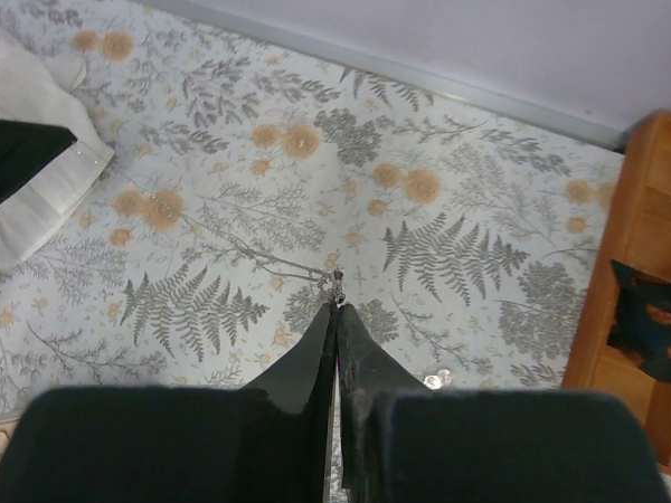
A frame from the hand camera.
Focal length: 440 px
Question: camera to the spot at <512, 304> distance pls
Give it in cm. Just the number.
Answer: 46.1

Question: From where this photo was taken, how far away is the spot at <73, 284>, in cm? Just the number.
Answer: 47.4

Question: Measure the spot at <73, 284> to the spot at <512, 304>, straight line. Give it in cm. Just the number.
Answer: 47.3

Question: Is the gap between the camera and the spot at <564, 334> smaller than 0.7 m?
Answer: yes

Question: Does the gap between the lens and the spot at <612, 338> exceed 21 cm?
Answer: yes

